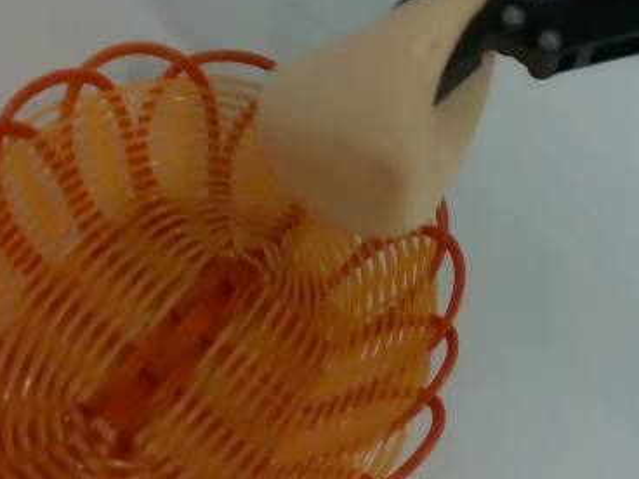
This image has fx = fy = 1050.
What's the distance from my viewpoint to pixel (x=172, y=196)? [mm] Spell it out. Three hundred eight millimetres
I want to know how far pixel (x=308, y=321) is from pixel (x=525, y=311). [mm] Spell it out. One hundred four millimetres
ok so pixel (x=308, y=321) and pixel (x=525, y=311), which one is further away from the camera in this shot Pixel (x=525, y=311)
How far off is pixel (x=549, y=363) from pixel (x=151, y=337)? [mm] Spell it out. One hundred fifty-three millimetres
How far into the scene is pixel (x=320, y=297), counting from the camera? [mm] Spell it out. Three hundred fourteen millimetres
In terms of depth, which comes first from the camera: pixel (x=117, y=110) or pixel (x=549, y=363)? Pixel (x=117, y=110)
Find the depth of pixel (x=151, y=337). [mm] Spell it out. Two hundred eighty-two millimetres
